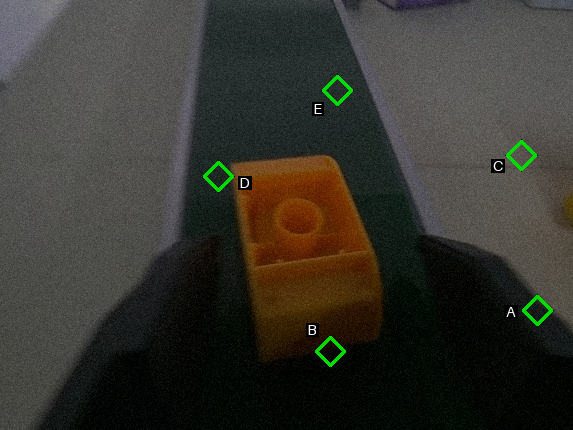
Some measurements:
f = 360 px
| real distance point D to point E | 7.5 cm |
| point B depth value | 9.2 cm |
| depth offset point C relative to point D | 14.0 cm |
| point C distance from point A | 24.6 cm |
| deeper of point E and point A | point E |
